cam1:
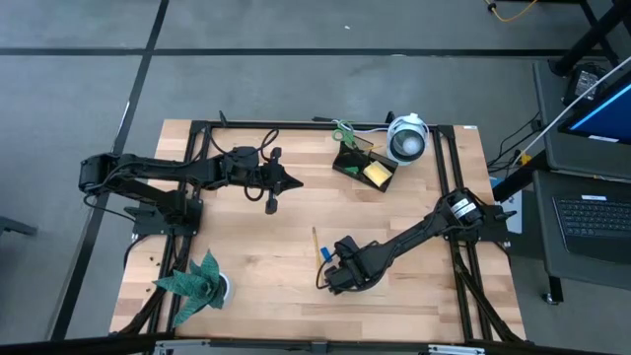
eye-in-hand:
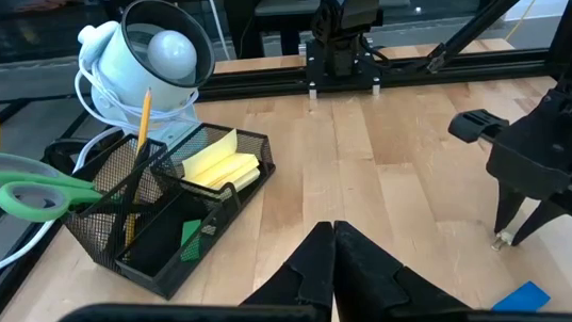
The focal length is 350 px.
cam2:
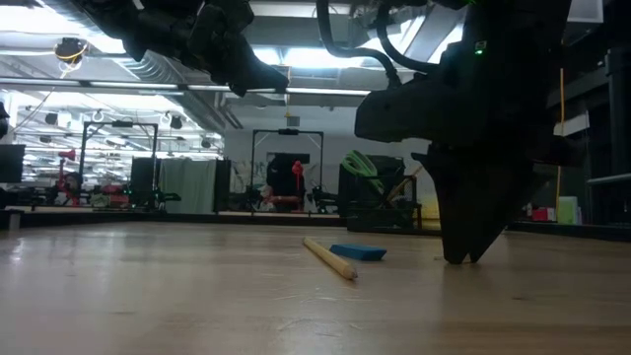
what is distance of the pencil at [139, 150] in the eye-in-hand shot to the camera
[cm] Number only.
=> 34.6
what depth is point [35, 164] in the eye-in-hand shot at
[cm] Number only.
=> 28.6
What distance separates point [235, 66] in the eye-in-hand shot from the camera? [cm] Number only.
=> 70.5
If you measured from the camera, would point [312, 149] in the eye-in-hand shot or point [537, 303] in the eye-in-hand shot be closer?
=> point [537, 303] in the eye-in-hand shot
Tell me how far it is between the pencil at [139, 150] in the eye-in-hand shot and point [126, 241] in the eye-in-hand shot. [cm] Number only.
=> 8.9
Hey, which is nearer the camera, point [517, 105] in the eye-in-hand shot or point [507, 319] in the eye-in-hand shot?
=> point [507, 319] in the eye-in-hand shot
